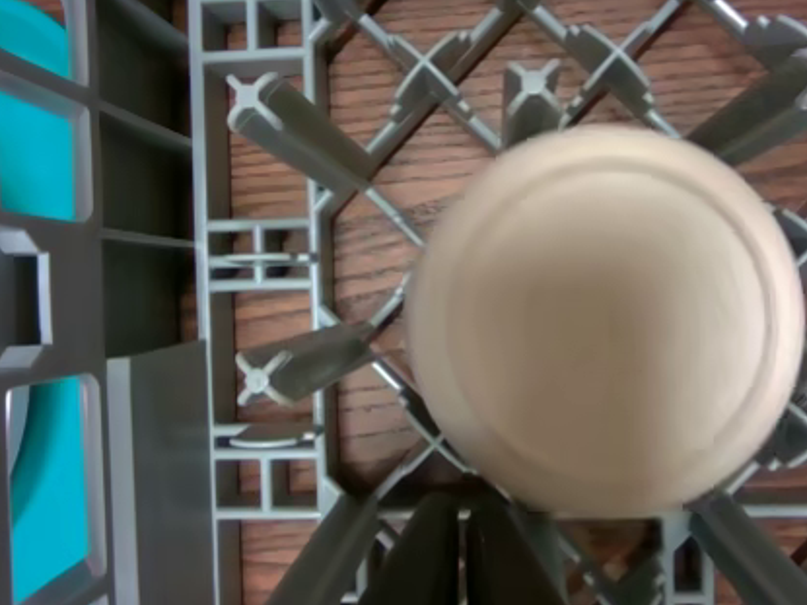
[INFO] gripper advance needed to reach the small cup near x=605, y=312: 6 millimetres
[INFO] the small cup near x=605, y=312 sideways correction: Right: 20 millimetres
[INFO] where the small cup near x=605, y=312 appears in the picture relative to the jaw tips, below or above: Above
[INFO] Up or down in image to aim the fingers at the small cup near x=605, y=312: Up
